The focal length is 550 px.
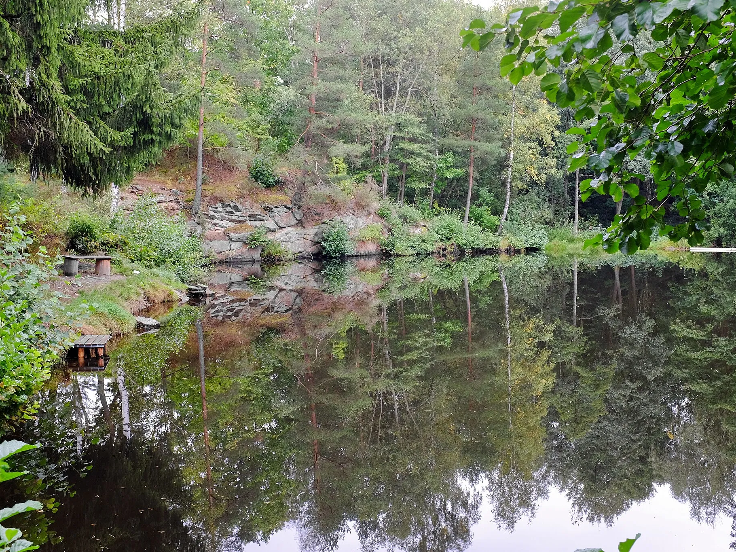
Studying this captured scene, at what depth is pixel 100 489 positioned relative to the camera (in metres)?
3.83

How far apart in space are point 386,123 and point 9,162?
20.8 m

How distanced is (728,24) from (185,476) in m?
4.17

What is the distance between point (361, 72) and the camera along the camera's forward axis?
29.9 m

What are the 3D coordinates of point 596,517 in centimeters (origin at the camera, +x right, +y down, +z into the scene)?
(160, 169, 380)

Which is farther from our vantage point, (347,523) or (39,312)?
(39,312)

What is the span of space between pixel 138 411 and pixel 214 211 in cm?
1886

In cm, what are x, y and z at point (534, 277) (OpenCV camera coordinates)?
(546, 5, 1783)

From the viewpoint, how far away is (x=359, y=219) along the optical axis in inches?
1098

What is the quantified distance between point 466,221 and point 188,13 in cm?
2300

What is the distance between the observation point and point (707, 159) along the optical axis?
1.67m

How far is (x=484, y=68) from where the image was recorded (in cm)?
2986

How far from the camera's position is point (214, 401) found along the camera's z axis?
586 centimetres

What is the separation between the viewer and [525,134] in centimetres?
3186

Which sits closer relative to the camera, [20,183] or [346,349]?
[346,349]

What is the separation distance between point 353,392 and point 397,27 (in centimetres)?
3003

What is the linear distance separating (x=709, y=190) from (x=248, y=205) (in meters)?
26.5

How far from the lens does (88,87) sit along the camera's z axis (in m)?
8.95

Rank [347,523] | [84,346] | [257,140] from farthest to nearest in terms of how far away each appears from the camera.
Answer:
[257,140] → [84,346] → [347,523]

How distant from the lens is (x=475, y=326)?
989cm

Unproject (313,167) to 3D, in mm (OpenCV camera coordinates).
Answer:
(-2518, -5033, 25471)

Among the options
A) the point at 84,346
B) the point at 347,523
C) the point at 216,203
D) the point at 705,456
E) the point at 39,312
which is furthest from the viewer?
the point at 216,203
